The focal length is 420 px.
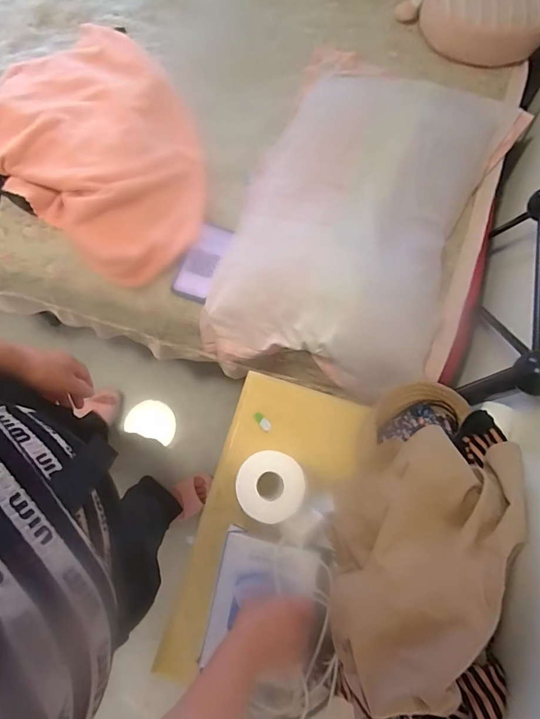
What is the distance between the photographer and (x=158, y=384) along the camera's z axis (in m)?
1.186

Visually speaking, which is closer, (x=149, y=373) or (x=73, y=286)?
(x=73, y=286)

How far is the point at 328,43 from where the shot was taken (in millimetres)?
956

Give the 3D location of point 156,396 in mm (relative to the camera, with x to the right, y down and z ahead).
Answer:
(-334, 111, 1207)

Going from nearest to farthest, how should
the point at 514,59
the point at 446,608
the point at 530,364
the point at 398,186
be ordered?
1. the point at 446,608
2. the point at 530,364
3. the point at 398,186
4. the point at 514,59

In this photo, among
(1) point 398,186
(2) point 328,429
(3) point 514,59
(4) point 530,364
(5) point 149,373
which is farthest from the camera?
(5) point 149,373

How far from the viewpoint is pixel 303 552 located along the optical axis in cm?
56.7

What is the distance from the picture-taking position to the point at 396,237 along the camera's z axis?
2.421 feet

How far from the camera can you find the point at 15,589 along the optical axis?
0.671 ft

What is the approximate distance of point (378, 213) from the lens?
2.470ft

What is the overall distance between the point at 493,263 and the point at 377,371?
36.0 centimetres

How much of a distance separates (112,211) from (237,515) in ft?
1.921

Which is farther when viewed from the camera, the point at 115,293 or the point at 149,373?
the point at 149,373

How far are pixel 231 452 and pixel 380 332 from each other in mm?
326

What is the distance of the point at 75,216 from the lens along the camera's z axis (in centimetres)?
79.2

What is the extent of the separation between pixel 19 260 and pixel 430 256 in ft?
2.566

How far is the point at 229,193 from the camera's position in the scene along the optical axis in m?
0.836

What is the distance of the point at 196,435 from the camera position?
1183mm

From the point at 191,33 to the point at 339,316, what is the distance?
0.768 m

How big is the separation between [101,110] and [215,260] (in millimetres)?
374

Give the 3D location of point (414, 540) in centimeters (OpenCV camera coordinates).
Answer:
(16.7, 21.0, 47.9)

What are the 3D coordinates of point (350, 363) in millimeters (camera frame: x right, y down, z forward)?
(142, 8, 746)

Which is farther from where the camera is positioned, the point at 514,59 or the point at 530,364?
the point at 514,59
